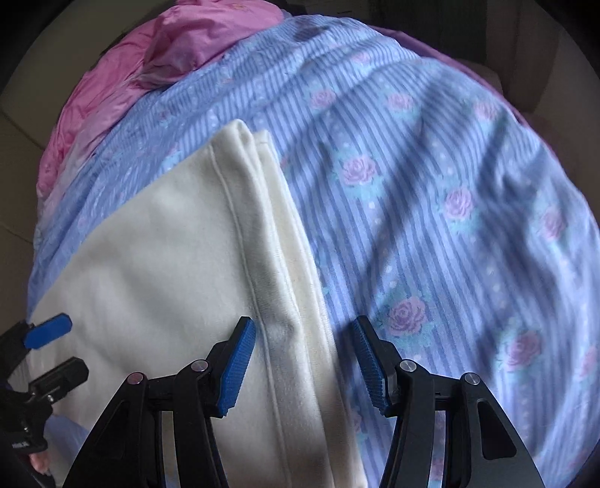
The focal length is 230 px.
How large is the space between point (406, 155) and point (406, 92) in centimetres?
6.3

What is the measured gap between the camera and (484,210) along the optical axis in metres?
0.092

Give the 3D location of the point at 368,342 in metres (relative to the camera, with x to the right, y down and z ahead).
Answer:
(0.026, 0.034, 0.085)

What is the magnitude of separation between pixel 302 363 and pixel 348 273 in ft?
0.154

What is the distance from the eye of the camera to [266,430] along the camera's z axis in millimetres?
89

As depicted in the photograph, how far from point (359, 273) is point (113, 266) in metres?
0.191

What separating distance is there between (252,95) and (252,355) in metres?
0.218

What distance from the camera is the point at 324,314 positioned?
0.345 ft

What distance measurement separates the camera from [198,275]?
4.89 inches

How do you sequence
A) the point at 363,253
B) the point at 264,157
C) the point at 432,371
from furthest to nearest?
1. the point at 264,157
2. the point at 363,253
3. the point at 432,371

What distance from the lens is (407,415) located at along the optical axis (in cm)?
5.0

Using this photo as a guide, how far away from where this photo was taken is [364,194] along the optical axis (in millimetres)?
115

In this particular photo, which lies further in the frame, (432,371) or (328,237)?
(328,237)

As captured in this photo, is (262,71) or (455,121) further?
(262,71)

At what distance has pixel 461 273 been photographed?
0.089m

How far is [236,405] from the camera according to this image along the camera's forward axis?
0.318 feet

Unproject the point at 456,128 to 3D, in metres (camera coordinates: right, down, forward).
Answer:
(0.092, -0.077, 0.100)
